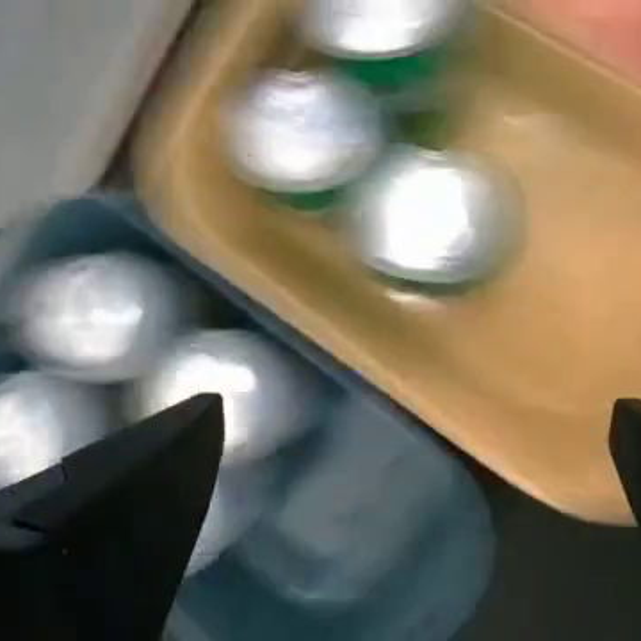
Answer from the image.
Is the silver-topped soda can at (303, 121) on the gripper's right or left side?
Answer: left
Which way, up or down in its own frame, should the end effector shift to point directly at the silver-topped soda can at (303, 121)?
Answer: up
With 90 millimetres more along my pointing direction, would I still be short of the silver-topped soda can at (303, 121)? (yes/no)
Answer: yes
